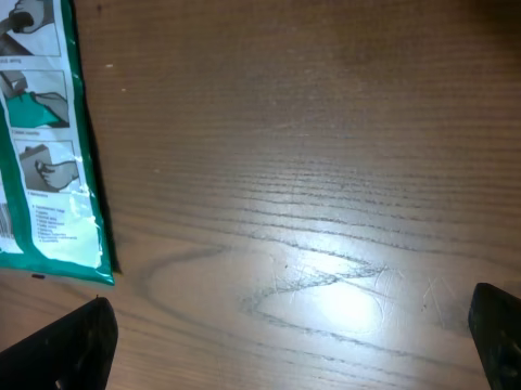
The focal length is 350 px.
Pushing the packet near (10, 72) from its left side in the image, would it travel toward the edge or the middle of the photo? The middle.
To make more packing room between the gripper and the packet near (10, 72), which direction should the packet near (10, 72) be pushed, as seen from the camera, right or left? Left.
